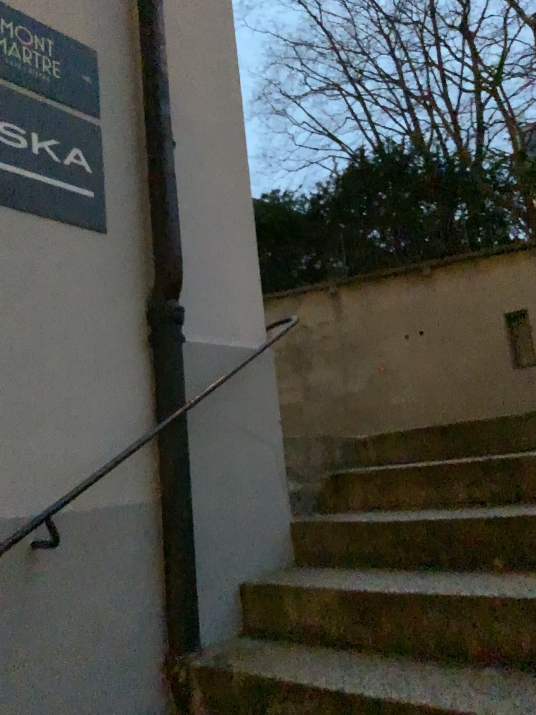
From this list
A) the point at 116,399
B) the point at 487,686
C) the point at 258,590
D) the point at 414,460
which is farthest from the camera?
the point at 414,460

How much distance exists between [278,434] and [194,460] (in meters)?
0.49

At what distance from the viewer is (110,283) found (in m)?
2.10

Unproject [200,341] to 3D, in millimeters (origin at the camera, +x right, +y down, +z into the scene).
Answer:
(-256, -62, 2346)

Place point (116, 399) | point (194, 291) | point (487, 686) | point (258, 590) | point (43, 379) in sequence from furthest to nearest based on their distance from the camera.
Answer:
point (194, 291)
point (258, 590)
point (116, 399)
point (43, 379)
point (487, 686)

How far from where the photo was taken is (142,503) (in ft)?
6.74

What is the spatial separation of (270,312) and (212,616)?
133 cm

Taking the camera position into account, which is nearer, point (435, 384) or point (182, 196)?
point (182, 196)

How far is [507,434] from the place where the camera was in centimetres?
251

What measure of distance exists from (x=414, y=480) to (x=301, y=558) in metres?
0.57

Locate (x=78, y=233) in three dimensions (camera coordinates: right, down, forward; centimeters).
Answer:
(-62, -40, 202)

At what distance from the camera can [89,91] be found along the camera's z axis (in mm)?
2190

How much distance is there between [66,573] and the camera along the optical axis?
179cm

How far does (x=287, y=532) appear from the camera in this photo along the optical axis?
249 centimetres

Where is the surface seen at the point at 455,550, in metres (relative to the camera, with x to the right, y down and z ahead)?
(0.61, 0.62, 2.03)

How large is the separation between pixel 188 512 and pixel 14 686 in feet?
2.31

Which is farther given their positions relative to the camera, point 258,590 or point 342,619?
point 258,590

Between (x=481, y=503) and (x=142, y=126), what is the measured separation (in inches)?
74.1

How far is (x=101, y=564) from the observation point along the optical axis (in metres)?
1.89

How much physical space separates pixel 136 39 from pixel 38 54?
21.0 inches

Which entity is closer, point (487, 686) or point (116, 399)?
point (487, 686)

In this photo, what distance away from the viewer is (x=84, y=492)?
1.87m

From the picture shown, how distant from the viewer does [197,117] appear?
2.62 metres
